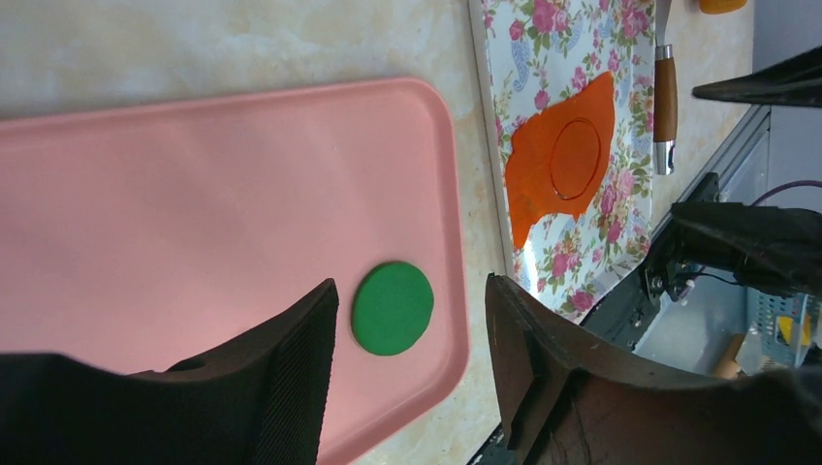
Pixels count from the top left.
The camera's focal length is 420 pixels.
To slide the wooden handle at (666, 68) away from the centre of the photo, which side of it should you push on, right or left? Left
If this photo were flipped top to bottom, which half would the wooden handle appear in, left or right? Right
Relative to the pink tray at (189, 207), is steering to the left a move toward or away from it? Toward
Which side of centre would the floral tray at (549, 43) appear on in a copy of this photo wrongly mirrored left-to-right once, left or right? Left
